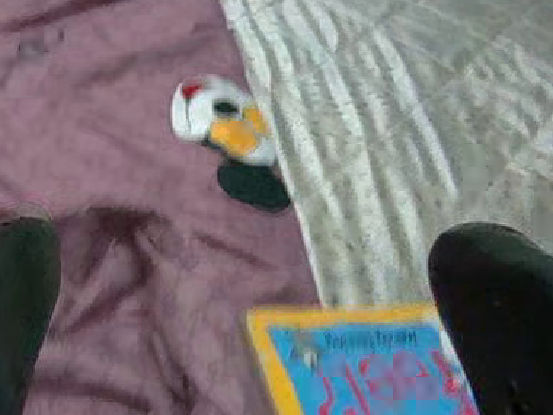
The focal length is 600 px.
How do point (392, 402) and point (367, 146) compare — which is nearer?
point (392, 402)

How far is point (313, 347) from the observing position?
0.303m

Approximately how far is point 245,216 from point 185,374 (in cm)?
14.0

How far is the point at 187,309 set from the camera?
0.254 metres

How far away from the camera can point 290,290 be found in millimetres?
337

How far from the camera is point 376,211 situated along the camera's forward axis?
435 millimetres

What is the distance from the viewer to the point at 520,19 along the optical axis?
0.745 metres

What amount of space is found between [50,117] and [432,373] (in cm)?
28.1

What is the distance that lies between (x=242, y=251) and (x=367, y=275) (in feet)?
0.316

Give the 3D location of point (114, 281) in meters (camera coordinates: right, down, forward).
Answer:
(-0.076, 0.035, 0.270)

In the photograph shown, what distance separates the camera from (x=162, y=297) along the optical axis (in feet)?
0.846

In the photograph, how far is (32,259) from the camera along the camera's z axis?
0.088m

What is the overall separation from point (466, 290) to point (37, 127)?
1.089 ft

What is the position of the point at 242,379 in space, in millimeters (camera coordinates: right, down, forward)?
(-15, 71, 243)

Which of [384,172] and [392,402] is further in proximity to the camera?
[384,172]

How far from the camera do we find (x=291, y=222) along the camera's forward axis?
15.29 inches

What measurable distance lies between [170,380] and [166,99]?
0.777 feet

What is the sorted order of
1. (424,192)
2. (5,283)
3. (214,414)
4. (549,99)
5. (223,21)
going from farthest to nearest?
1. (549,99)
2. (223,21)
3. (424,192)
4. (214,414)
5. (5,283)

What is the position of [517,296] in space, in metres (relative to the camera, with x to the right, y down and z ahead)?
(0.031, 0.012, 0.080)

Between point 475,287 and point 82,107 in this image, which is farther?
point 82,107

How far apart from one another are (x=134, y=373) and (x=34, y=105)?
216 mm

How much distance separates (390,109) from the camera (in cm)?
53.3

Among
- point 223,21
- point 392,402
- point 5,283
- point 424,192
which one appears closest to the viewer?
point 5,283
